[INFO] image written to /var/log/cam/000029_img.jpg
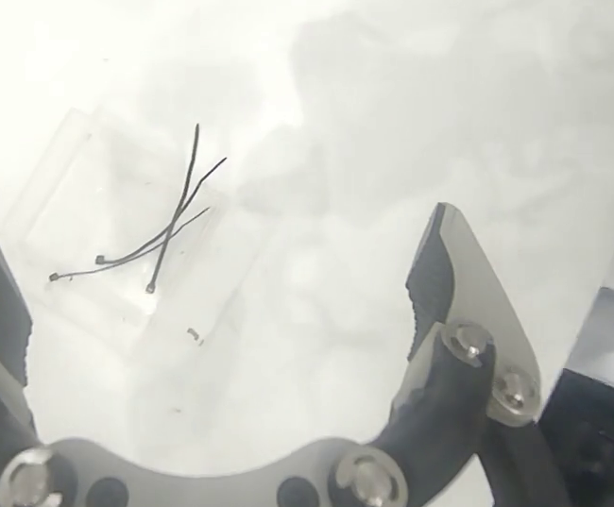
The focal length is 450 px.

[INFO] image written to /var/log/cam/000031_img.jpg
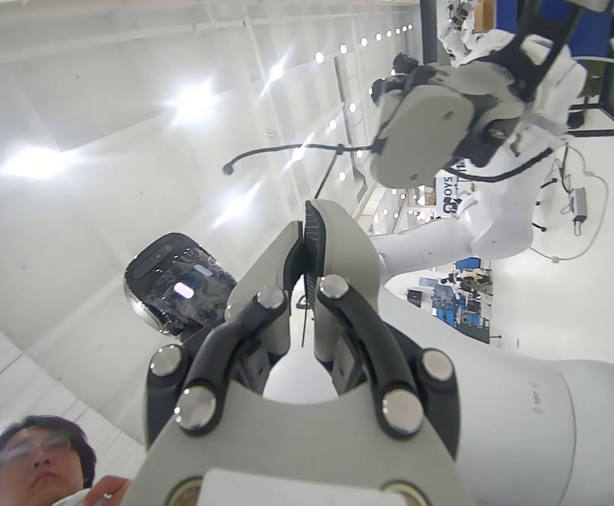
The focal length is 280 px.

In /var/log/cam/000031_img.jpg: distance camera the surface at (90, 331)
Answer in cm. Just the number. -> 408.7
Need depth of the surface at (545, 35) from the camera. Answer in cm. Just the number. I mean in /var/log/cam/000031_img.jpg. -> 16.4
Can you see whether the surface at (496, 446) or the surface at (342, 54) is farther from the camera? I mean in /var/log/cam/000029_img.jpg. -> surface at (342, 54)
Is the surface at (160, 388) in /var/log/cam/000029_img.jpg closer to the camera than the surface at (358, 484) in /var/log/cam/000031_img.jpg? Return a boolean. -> False
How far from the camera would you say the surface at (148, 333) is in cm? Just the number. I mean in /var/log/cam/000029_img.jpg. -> 25.6
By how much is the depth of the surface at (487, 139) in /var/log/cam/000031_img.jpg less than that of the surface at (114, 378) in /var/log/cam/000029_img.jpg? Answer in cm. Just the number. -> 8.2
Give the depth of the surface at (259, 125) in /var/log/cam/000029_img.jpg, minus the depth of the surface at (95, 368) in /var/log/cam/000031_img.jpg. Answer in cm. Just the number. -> -394.5
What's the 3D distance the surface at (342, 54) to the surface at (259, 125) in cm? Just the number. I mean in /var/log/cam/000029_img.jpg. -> 6.8
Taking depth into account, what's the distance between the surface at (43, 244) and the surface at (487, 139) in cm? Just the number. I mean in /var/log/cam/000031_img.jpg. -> 507.9
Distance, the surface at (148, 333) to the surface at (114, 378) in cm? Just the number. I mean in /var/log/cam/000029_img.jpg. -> 3.2
